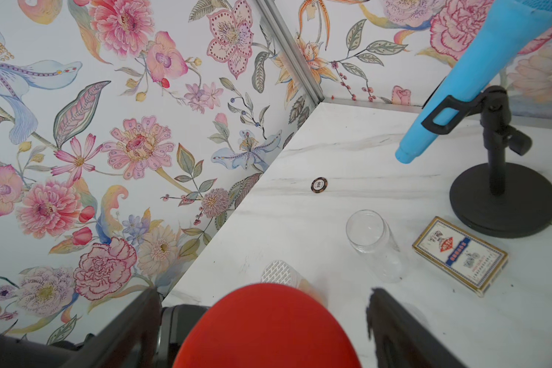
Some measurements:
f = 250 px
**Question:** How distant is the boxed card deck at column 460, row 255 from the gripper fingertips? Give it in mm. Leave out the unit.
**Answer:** 366

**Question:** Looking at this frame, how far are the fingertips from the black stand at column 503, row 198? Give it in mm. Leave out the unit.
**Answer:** 418

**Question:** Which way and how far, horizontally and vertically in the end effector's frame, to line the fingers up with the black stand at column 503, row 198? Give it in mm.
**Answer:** right by 333, then down by 106

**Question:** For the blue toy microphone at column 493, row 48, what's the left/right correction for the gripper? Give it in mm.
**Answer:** right by 199

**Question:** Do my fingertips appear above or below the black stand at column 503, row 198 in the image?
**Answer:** below

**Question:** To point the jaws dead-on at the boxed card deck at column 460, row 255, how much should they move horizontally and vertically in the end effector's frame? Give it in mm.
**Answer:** right by 266, then down by 164

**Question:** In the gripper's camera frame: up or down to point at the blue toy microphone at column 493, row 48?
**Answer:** up

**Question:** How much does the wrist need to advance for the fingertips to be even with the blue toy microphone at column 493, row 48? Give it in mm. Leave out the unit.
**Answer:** 175

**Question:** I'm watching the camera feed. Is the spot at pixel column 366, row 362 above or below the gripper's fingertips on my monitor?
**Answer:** below

